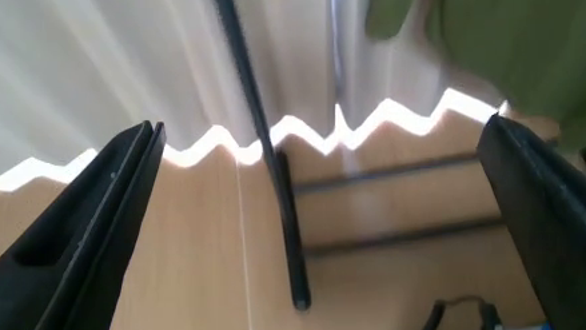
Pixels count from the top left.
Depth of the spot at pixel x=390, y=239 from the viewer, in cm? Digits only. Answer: 101.8
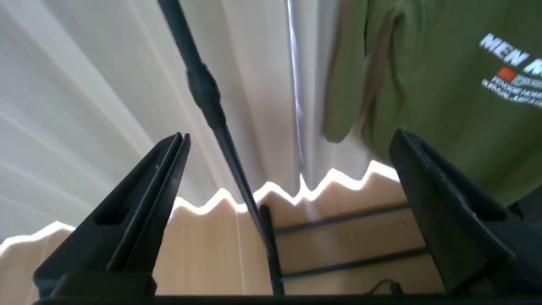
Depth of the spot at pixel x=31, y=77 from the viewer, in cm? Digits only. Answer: 52.0
